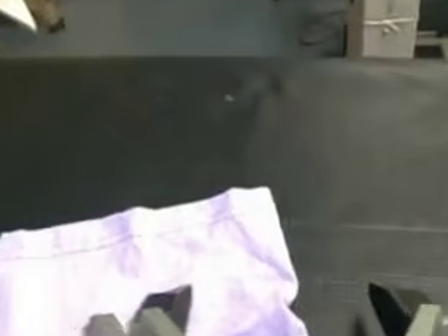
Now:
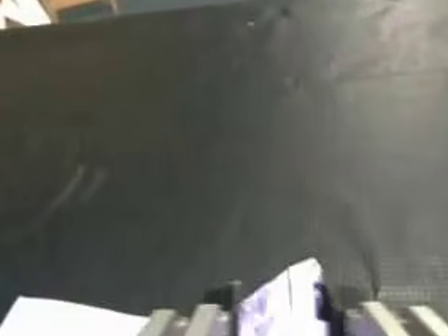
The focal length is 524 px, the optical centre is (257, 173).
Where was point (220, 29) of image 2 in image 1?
[188, 102]
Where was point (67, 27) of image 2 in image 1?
out of view
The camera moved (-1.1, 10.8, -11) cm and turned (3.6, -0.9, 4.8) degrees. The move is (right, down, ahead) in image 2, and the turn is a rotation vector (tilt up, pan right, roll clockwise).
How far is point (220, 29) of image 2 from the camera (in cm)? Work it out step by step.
Same point in image 1: (188, 102)
Lens distortion: small
Without the rotation = (188, 102) rotated by (-3.6, 0.9, -4.8) degrees = (192, 141)
Disparity in y = 141 − 29 = 112 px
Pixels from centre = 141 − 173 = -32 px
Depth = (focal length × move down − pixels from centre × move ahead) / disparity = (524 × 10.8 − (-32) × (-11)) / 112 = (5659.2 − 352) / 112 = 5307.2 / 112 = 47.4 cm
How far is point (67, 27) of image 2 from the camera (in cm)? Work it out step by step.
Same point in image 1: out of view, so can't triangulate
Depth ≈ 53.1 cm
